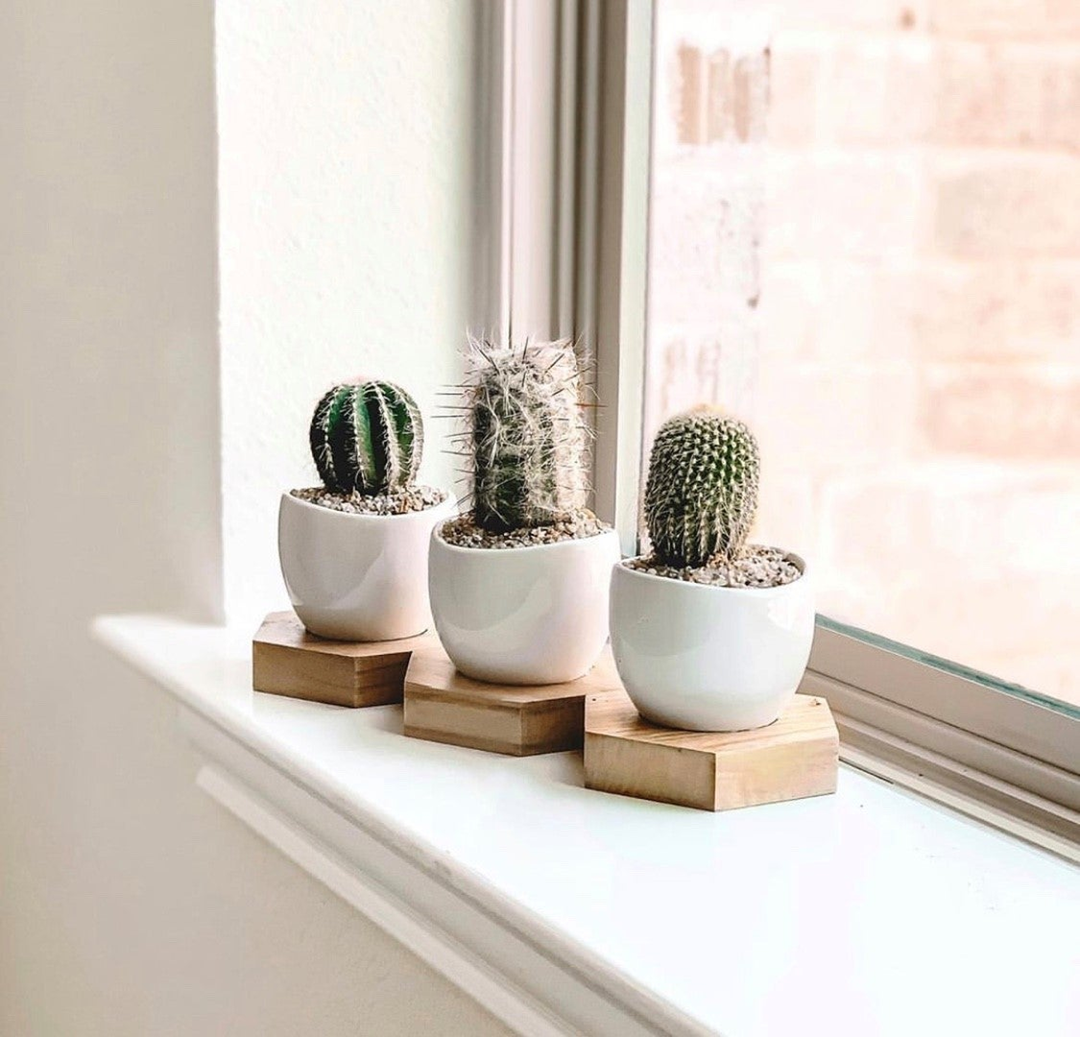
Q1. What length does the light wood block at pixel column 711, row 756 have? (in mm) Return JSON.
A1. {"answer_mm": 101}

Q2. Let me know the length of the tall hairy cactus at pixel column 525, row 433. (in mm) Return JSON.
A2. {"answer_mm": 78}

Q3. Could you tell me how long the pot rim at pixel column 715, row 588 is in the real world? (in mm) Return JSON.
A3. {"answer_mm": 74}

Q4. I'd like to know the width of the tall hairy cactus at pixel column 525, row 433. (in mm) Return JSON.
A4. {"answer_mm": 51}

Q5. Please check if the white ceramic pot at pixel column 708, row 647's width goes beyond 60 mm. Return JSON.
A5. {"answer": true}

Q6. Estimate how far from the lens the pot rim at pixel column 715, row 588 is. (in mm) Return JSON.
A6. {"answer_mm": 854}

